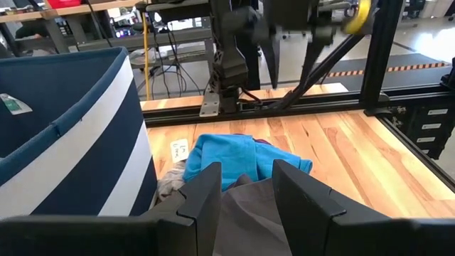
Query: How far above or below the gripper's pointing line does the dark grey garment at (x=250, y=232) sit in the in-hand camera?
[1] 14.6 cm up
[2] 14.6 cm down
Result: 2
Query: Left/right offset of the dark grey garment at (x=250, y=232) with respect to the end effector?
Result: 1.4 cm to the right
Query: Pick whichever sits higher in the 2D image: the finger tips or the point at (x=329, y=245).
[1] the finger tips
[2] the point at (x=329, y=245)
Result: 1
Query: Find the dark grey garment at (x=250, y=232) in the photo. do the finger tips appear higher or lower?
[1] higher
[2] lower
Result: 1
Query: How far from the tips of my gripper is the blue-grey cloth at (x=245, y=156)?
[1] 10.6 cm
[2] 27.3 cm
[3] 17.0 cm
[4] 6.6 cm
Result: 2
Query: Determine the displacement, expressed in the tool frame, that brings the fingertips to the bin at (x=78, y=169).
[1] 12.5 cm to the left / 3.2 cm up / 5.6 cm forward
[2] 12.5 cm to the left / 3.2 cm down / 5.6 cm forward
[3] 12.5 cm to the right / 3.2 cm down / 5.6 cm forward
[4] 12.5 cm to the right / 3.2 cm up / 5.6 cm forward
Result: 2
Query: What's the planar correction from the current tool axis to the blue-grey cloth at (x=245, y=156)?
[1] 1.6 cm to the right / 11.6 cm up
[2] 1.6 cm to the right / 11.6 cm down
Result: 2
